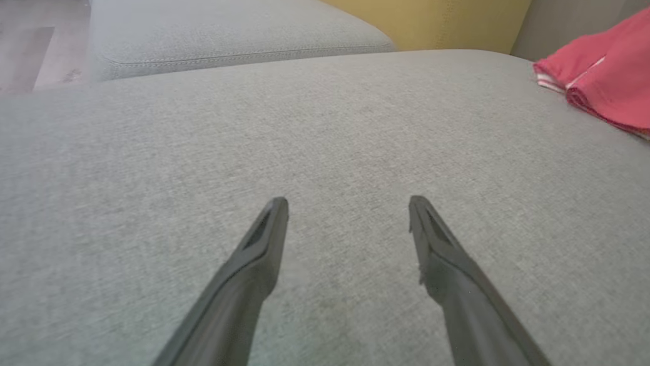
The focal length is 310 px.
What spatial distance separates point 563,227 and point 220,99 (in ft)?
0.764

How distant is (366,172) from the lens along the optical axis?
0.551ft

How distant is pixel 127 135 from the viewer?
0.182 meters

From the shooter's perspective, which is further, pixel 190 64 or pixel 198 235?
pixel 190 64

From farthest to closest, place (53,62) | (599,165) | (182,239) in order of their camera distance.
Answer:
(53,62) → (599,165) → (182,239)

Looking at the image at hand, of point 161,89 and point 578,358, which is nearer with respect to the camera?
point 578,358

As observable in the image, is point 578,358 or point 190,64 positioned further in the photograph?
point 190,64

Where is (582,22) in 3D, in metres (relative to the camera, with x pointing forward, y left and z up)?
(0.622, -0.575, 0.360)

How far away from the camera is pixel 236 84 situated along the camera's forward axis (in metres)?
0.256

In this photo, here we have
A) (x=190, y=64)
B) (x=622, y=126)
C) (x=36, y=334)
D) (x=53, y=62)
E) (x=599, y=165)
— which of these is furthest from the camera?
(x=53, y=62)

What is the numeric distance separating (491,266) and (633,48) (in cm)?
31.1

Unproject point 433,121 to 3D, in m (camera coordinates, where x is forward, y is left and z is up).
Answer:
(0.225, -0.082, 0.047)

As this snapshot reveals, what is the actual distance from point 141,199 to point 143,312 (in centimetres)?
5.6

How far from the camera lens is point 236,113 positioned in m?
0.210

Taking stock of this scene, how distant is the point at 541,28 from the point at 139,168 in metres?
0.895

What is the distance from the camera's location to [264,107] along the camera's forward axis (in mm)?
219

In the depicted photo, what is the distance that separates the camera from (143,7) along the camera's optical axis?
1.842 feet

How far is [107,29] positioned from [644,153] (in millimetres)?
716

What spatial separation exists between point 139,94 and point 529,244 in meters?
0.272

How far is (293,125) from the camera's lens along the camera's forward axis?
7.93 inches

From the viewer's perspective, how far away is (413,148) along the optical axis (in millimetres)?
191

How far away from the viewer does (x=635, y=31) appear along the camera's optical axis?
28.2 cm

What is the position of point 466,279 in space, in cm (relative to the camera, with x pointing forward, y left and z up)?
(6.6, -3.2, -2.2)
